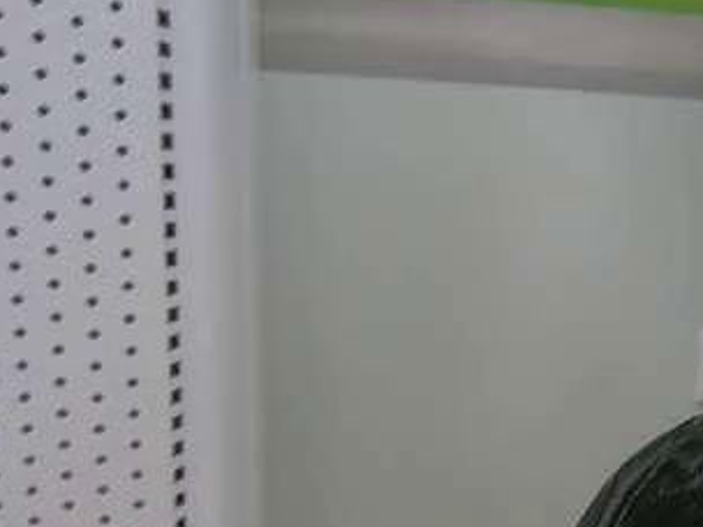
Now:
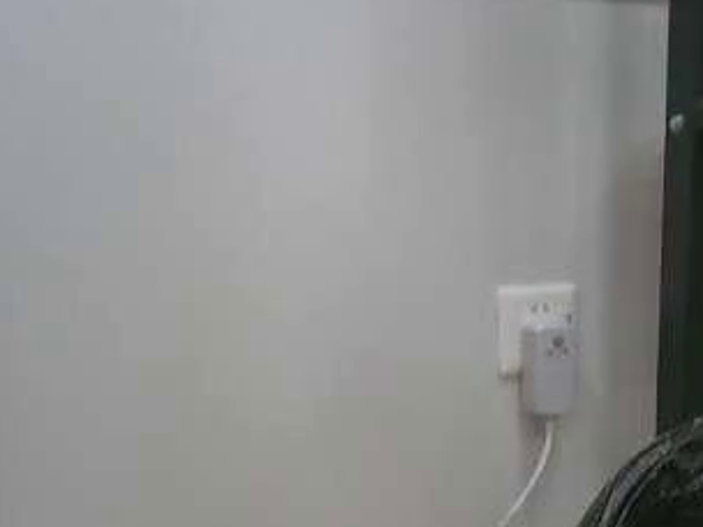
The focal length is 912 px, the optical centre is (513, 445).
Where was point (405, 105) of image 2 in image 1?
[641, 186]
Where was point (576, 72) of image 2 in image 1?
out of view
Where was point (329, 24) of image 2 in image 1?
[590, 126]
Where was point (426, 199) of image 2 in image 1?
[650, 258]
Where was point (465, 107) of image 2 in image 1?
[689, 189]
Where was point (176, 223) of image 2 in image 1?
[464, 264]
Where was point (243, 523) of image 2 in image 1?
[482, 490]
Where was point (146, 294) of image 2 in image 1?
[437, 313]
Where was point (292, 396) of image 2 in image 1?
[530, 399]
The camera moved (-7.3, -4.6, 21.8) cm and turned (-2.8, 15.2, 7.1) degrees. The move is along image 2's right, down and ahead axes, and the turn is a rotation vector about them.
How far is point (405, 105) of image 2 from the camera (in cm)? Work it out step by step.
Same point in image 1: (641, 186)
Lens distortion: small
Without the rotation = (641, 186) rotated by (2.8, -15.2, -7.1) degrees = (362, 137)
Disparity in x = 362 − 405 = -43 px
Pixels from centre = 362 − 513 = -151 px
Depth = (focal length × move right − pixels from centre × move ahead) / disparity = (912 × (-7.3) − (-151) × 21.8) / (-43) = (-6657.6 − (-3291.8)) / (-43) = -3365.8 / (-43) = 78.3 cm
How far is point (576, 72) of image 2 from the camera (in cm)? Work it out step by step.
Same point in image 1: out of view, so can't triangulate
Estimated depth ≈ 83.5 cm
